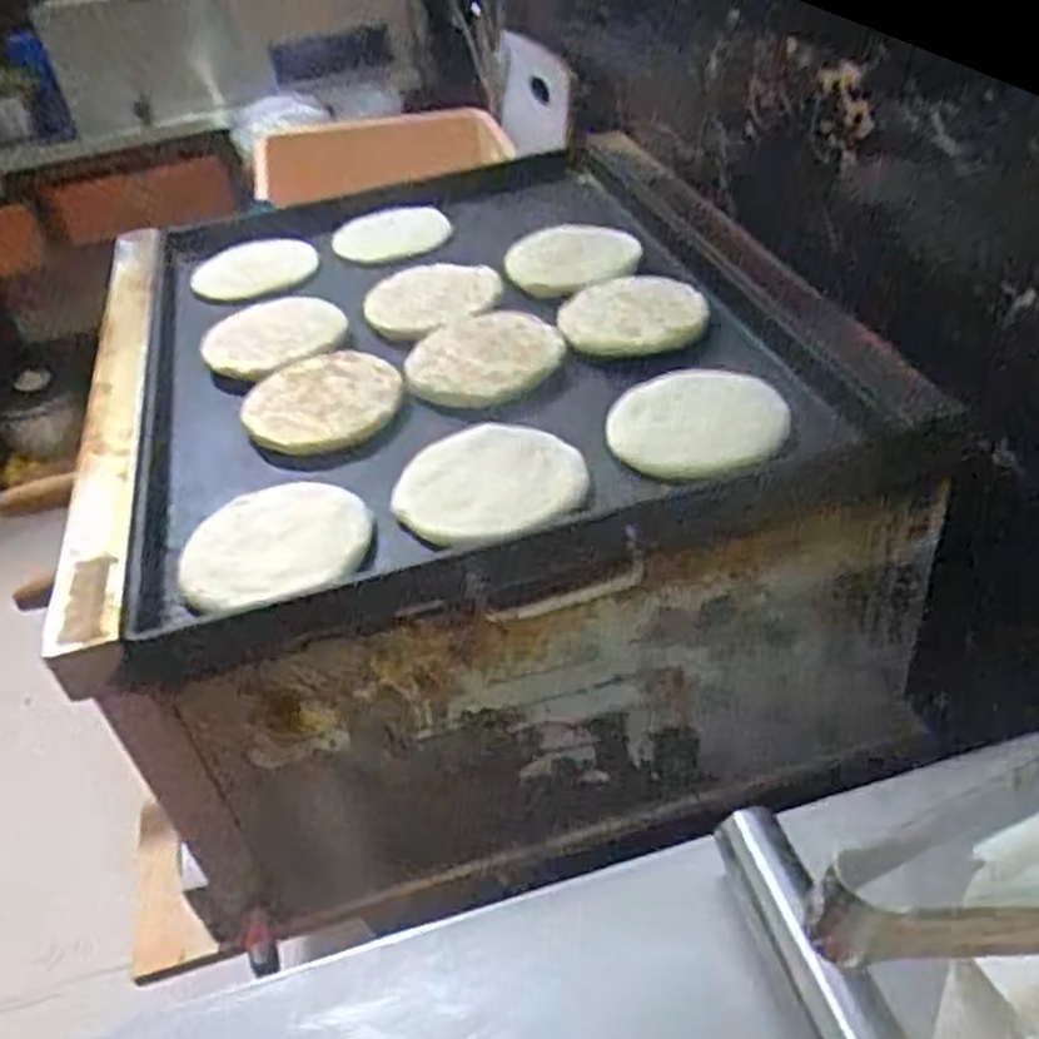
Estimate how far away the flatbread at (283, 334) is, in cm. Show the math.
Opposite edges: (205, 365), (338, 307)
Actual span ~ 13.1 cm
Apparent span = sqrt((338 - 205)**2 + (365 - 307)**2) = 145 px
Focal length ~ 940 px
Depth = focal length * actual span / apparent span = 940 * 13.1 / 145 = 84.9 cm
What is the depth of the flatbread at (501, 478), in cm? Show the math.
Opposite edges: (390, 509), (584, 459)
Actual span ~ 14.0 cm
Apparent span = sqrt((584 - 390)**2 + (509 - 459)**2) = 200 px
Depth = focal length * actual span / apparent span = 940 * 14.0 / 200 = 65.8 cm
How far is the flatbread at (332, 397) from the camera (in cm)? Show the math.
Opposite edges: (243, 427), (400, 375)
Actual span ~ 13.4 cm
Apparent span = sqrt((400 - 243)**2 + (427 - 375)**2) = 165 px
Depth = focal length * actual span / apparent span = 940 * 13.4 / 165 = 76.3 cm
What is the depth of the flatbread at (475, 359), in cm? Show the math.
Opposite edges: (407, 386), (563, 339)
Actual span ~ 13.6 cm
Apparent span = sqrt((563 - 407)**2 + (386 - 339)**2) = 163 px
Depth = focal length * actual span / apparent span = 940 * 13.6 / 163 = 78.4 cm
